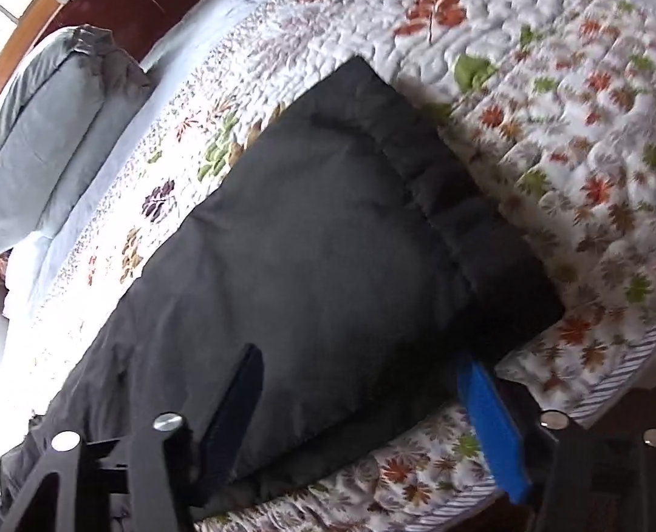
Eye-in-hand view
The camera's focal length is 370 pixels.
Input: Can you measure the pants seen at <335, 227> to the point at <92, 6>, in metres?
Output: 2.009 metres.
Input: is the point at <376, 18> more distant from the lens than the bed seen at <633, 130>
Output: Yes.
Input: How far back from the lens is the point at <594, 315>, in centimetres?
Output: 12.1 centimetres.
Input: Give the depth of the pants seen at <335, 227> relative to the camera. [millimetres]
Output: 165 millimetres.
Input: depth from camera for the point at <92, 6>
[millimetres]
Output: 1231 millimetres.
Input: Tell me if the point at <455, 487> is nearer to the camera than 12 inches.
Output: Yes.
